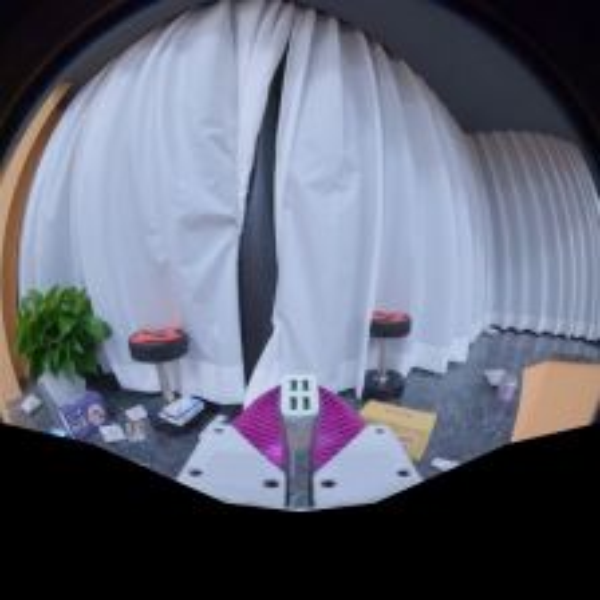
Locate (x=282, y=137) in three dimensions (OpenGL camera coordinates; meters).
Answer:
(-0.044, 0.401, -0.481)

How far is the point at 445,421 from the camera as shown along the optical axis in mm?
490

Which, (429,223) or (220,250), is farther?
(429,223)

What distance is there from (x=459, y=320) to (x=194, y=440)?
3.396 ft

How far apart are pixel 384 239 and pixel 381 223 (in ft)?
0.462

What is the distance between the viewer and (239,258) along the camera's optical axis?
0.548 m

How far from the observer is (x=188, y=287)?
1.604 feet

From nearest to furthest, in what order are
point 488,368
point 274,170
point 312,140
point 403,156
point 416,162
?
point 312,140 → point 274,170 → point 403,156 → point 416,162 → point 488,368

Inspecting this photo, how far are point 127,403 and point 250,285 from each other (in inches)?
23.91

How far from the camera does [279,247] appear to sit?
0.552 m

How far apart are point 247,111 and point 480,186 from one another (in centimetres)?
156.6

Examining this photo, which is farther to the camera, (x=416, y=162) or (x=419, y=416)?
(x=416, y=162)

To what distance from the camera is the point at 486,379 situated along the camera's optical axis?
0.659 metres

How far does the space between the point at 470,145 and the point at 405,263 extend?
139.3 centimetres

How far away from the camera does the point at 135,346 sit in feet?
1.425

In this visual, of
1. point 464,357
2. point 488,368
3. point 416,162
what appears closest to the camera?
point 416,162

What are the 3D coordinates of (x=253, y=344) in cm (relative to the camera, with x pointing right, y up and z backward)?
(-11.9, -11.3, -57.5)

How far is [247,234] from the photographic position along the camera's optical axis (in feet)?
1.765

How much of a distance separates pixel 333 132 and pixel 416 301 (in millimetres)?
602

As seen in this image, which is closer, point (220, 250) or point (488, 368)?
point (220, 250)

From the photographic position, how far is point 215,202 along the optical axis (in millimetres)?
467

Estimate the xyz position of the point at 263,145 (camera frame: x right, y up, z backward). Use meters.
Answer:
(-0.092, 0.387, -0.496)

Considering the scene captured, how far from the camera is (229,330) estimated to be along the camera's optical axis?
21.74 inches
